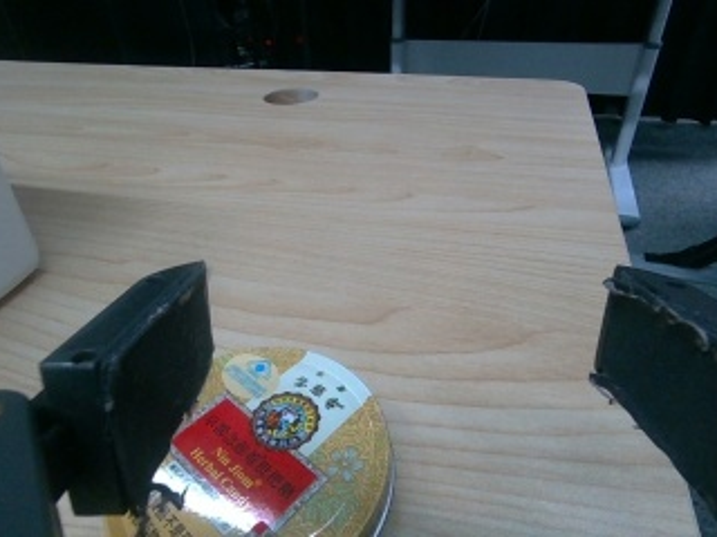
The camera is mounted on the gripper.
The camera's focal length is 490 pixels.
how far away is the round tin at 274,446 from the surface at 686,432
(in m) 0.090 m
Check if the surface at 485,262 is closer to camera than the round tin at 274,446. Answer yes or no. no
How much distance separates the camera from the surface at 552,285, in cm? 20.7 cm
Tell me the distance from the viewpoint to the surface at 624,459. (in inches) 5.6 in
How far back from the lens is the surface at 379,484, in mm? 114 mm
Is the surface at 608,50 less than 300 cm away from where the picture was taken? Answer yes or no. yes
